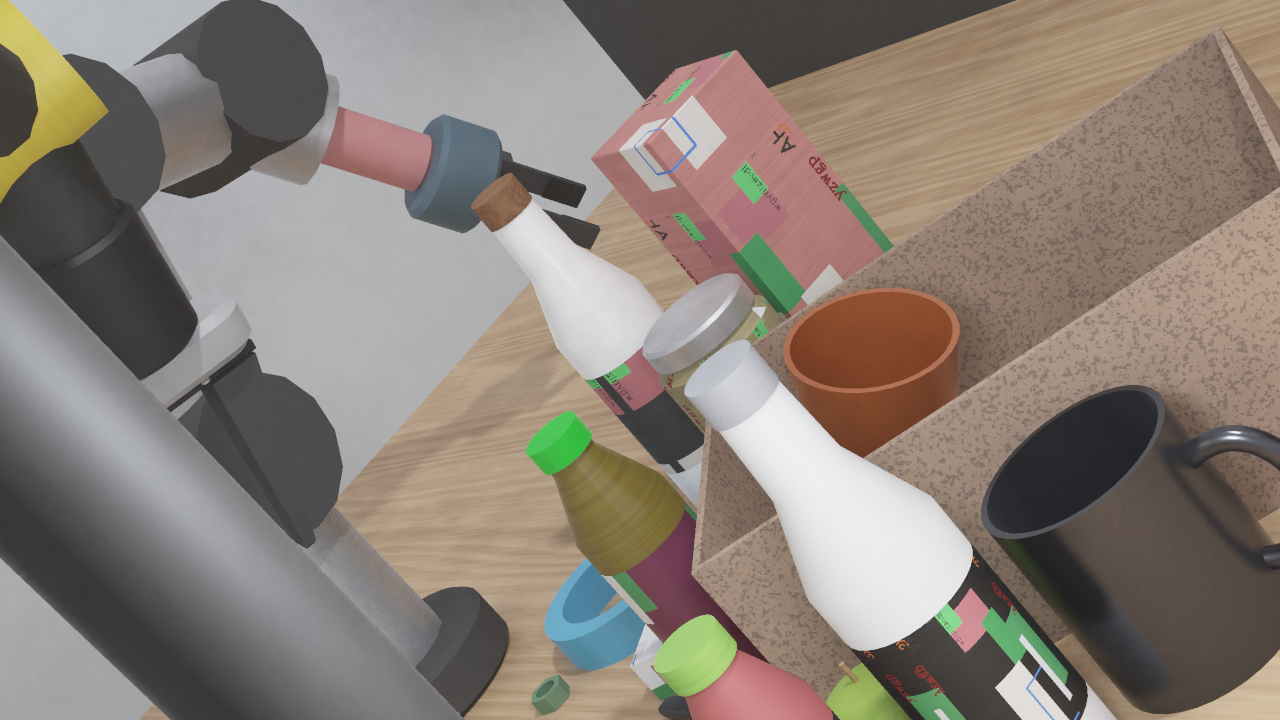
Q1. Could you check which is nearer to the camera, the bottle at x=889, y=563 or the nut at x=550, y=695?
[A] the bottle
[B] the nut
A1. [A] the bottle

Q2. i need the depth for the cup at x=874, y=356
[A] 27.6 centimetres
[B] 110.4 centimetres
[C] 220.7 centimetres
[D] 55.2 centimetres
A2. [B] 110.4 centimetres

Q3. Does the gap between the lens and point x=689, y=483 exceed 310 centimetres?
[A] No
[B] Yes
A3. [A] No

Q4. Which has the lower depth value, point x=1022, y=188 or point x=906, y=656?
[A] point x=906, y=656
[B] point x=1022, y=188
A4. [A] point x=906, y=656

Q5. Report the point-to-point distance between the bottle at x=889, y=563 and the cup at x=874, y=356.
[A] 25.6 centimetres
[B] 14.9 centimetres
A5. [A] 25.6 centimetres

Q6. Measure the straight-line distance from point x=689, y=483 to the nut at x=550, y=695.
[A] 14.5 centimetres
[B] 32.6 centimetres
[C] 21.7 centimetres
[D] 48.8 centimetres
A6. [A] 14.5 centimetres

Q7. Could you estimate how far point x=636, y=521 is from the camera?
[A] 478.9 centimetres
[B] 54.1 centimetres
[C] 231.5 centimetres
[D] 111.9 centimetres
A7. [D] 111.9 centimetres

